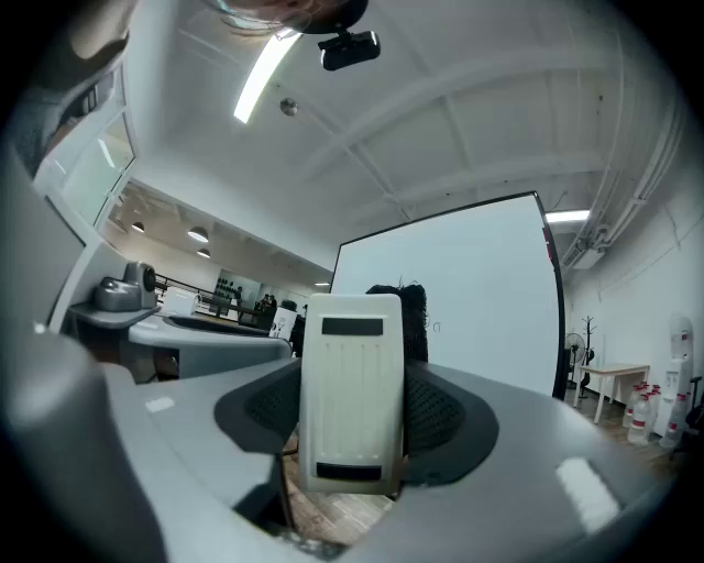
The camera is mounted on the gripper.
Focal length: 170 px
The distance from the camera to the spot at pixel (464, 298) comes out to 0.597 meters.
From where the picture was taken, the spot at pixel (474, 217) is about 0.646 meters away.
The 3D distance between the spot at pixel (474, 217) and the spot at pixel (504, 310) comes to 0.439 meters.
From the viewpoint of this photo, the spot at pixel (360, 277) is 1.089 meters away.
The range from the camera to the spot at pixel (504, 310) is 0.470 meters.
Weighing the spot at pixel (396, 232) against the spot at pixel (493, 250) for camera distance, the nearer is the spot at pixel (493, 250).
